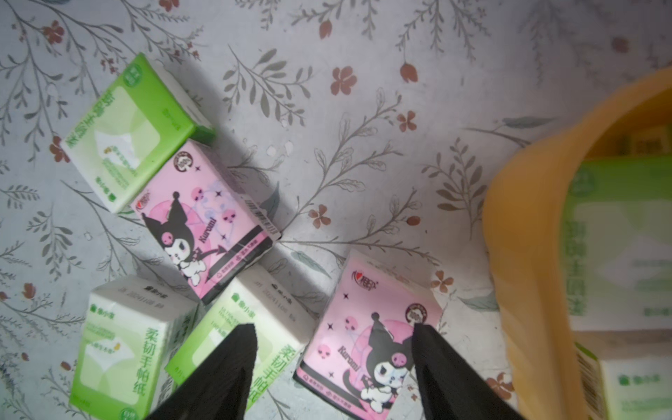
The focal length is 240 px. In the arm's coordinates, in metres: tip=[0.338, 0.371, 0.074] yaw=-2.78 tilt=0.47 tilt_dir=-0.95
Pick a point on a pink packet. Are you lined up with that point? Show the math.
Pink packet: pixel (366, 337)
Going straight down, the gripper lands at: (342, 306)
Offset right in the picture ≈ 0.014 m
Offset up in the picture ≈ -0.015 m
Picture right, in the arm's axes = (cos(yaw), sin(yaw)) = (cos(-2.78), sin(-2.78)) = (-0.935, -0.354)
Picture up, in the arm's axes = (-sin(yaw), cos(yaw)) = (0.354, -0.935)
Move = offset right × picture right + offset up × picture up = 0.014 × (-0.935, -0.354) + (-0.015) × (0.354, -0.935) = (-0.018, 0.009) m
New position = tip + move = (0.338, 0.371) + (-0.018, 0.009) = (0.320, 0.380) m
Length of the move = √((-0.018)² + 0.009²) = 0.02012 m
Lined up (within 0.02 m)? 0.02012 ≥ 0.02, so no
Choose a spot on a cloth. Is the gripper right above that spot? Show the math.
Cloth: pixel (364, 109)
Going straight down, the gripper lands at: (342, 306)
Offset right in the picture ≈ 0.010 m
Offset up in the picture ≈ 0.106 m
Picture right, in the arm's axes = (cos(yaw), sin(yaw)) = (cos(-2.78), sin(-2.78)) = (-0.935, -0.354)
Picture up, in the arm's axes = (-sin(yaw), cos(yaw)) = (0.354, -0.935)
Move = offset right × picture right + offset up × picture up = 0.010 × (-0.935, -0.354) + 0.106 × (0.354, -0.935) = (0.028, -0.103) m
New position = tip + move = (0.338, 0.371) + (0.028, -0.103) = (0.366, 0.268) m
Length of the move = √(0.028² + (-0.103)²) = 0.107 m
Lined up (within 0.02 m)? 0.107 ≥ 0.02, so no
